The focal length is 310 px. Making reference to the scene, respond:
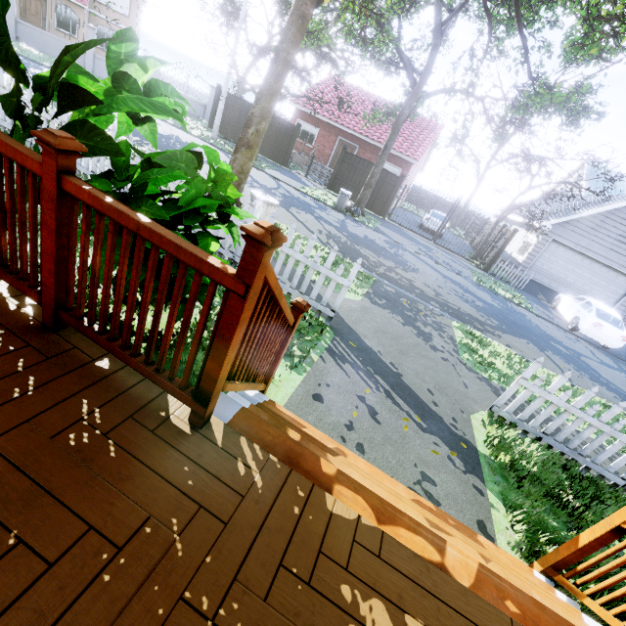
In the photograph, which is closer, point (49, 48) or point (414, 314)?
point (414, 314)

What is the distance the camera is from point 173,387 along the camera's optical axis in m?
1.65

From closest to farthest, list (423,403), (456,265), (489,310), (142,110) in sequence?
(142,110) < (423,403) < (489,310) < (456,265)

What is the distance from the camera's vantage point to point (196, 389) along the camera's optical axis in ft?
5.33

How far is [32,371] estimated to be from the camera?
1.60m

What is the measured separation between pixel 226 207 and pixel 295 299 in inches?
45.4

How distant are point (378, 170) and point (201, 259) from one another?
16.5 meters

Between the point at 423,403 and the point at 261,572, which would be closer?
the point at 261,572

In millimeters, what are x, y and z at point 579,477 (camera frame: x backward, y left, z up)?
(-4113, -3503, -2166)

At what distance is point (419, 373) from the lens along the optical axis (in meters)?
5.08

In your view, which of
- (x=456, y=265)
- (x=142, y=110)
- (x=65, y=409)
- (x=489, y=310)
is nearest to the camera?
(x=65, y=409)

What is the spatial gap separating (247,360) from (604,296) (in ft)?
77.7

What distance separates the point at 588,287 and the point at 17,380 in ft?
79.5

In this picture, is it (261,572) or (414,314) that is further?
(414,314)

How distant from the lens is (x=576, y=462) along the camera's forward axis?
14.8 ft

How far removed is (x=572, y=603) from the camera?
233 centimetres

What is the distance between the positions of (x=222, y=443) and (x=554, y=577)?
2887 mm

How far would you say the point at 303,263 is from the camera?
495 centimetres

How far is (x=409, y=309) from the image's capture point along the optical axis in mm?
7586

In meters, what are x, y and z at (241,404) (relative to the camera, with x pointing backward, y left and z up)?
(-2.02, 0.46, -0.59)

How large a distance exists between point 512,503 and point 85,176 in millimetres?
8205

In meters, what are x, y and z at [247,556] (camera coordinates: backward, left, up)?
(-1.32, 0.27, -1.03)

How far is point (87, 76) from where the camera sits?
6.93 ft
